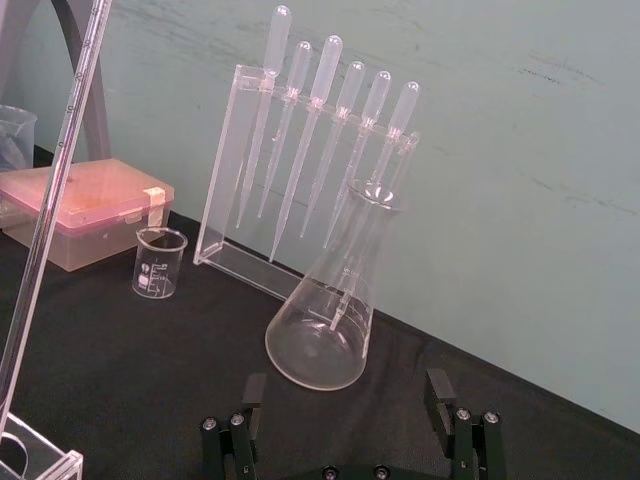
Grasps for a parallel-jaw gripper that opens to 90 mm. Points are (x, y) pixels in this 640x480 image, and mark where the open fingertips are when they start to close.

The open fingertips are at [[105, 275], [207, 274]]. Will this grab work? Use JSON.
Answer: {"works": true}

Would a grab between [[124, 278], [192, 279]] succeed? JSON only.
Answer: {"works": true}

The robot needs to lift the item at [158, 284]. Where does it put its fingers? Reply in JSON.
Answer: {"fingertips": [[105, 256], [208, 276]]}

